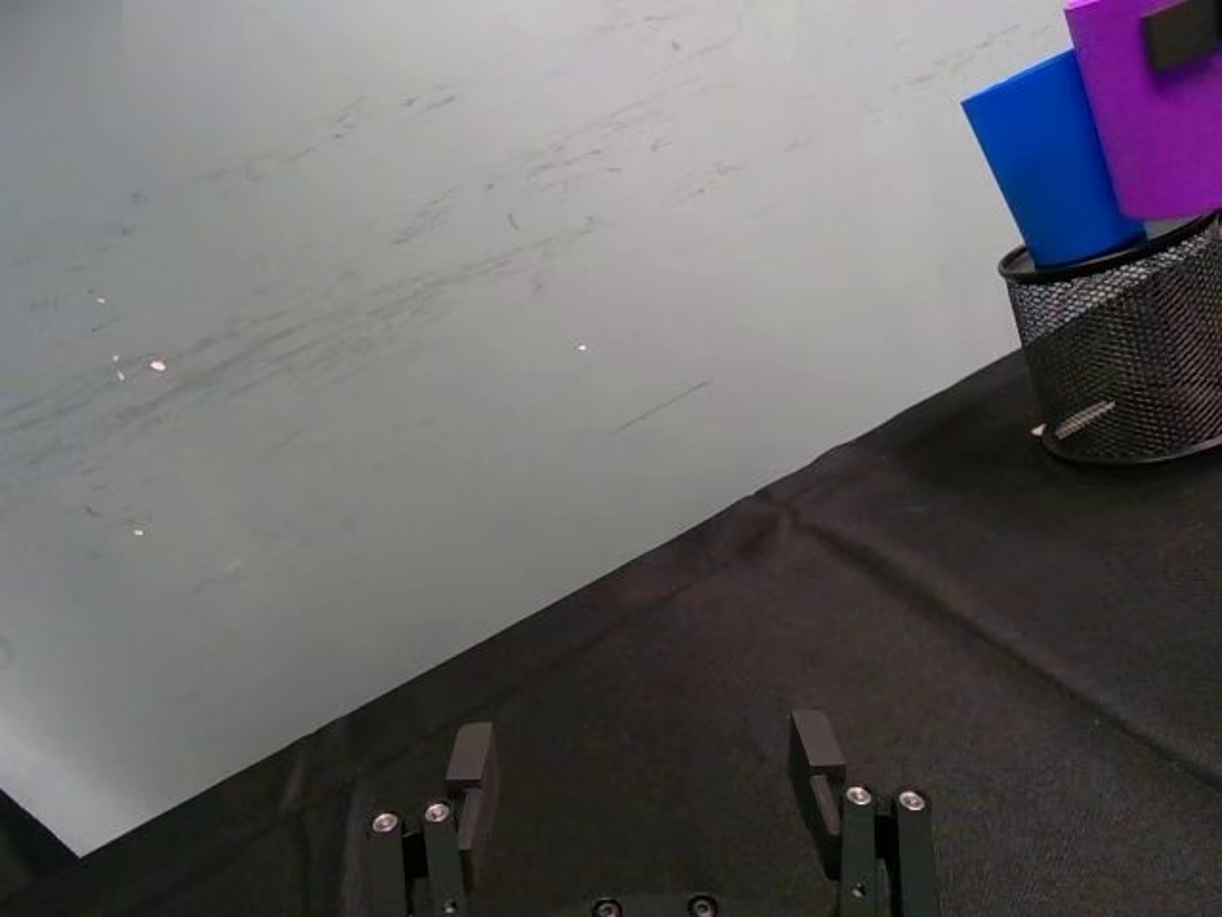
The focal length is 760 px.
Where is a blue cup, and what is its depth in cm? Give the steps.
Position in the image: (1053, 157)
Opposite edges: (1016, 74), (1089, 258)
Span in the image = sqrt((1089 - 1016)^2 + (258 - 74)^2) = 198 px
Real span ≈ 8.2 cm
Depth = focal length * real span / span in the image = 760 * 8.2 / 198 = 31.5 cm
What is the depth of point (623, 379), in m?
0.71
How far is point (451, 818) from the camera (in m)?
0.14
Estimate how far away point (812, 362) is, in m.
0.78
